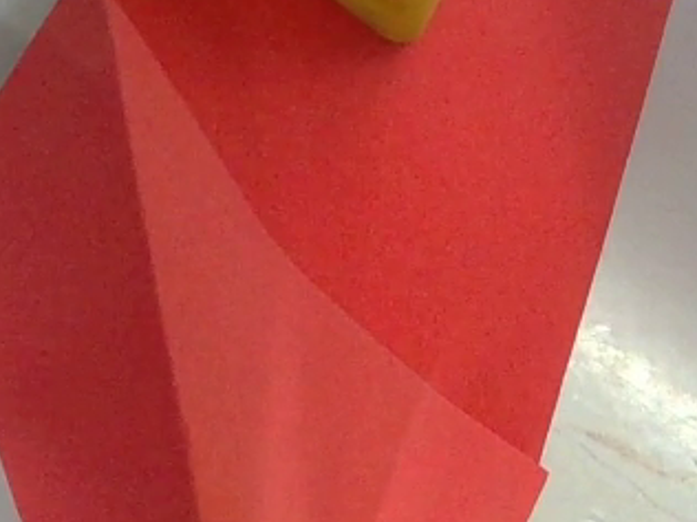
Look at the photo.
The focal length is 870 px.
In camera coordinates, point (486,463) has a depth of 124 mm.
From the lens, the sheet at pixel (455,164) is about 131 mm away.
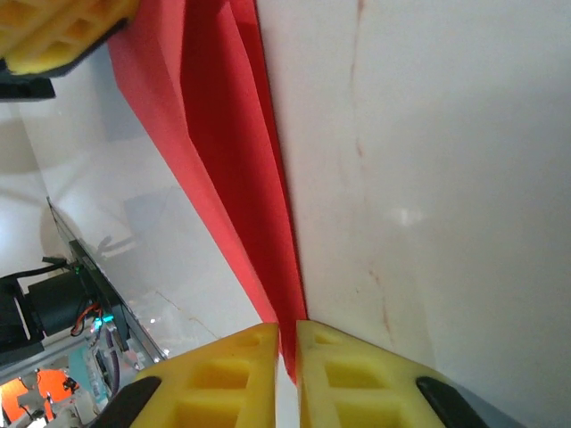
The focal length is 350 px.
In camera coordinates, the folded paper at pixel (231,177) has a depth of 90 mm.
From the lens, point (45,176) is about 562 mm away.
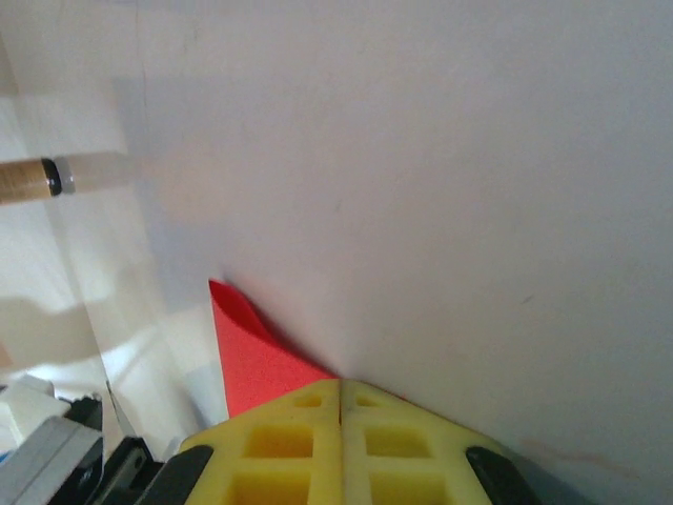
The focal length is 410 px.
In camera coordinates, point (331,25) has a depth of 70 mm.
From the lens, the red paper at pixel (252,363) is about 115 mm away.
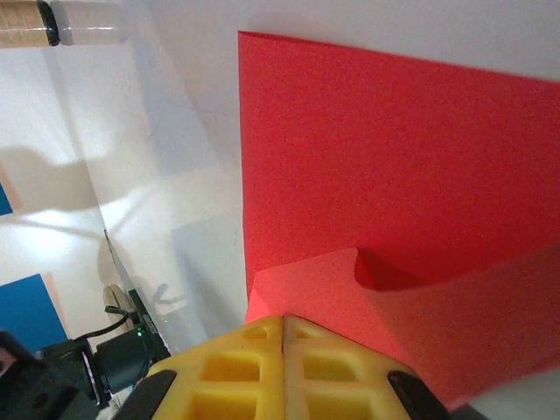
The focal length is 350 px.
In camera coordinates, point (47,304) has a depth of 648 mm.
From the lens, point (124,336) is about 423 mm away.
